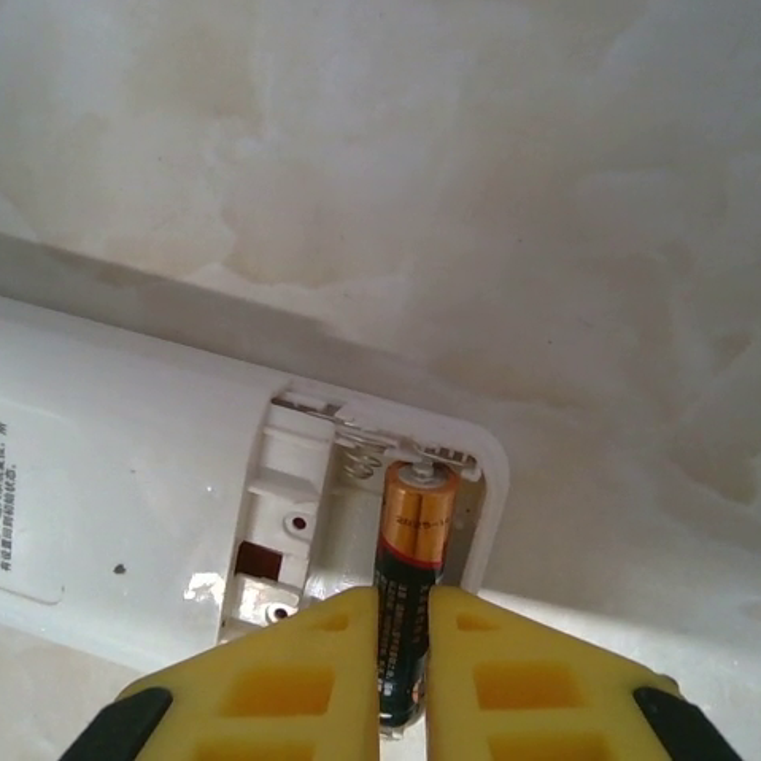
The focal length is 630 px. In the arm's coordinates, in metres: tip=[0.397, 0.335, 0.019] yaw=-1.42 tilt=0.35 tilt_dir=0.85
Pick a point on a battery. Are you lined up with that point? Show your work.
Battery: pixel (418, 502)
Going straight down, the gripper lands at: (418, 585)
Gap right in the picture ~ 0.003 m
Gap up in the picture ~ 0.021 m
Picture right, in the arm's axes = (cos(yaw), sin(yaw)) = (cos(-1.42), sin(-1.42)) = (0.150, -0.989)
Picture up, in the arm's axes = (-sin(yaw), cos(yaw)) = (0.989, 0.150)
Move = gap right * picture right + gap up * picture up = 0.003 * (0.150, -0.989) + 0.021 * (0.989, 0.150) = (0.021, 0.000) m
Goal = tip + move = (0.397, 0.335) + (0.021, 0.000) = (0.418, 0.335) m
Distance to move = sqrt(0.021**2 + 0.000**2) = 0.021 m
Lined up (within 0.02 m)? 0.021 >= 0.02, so no
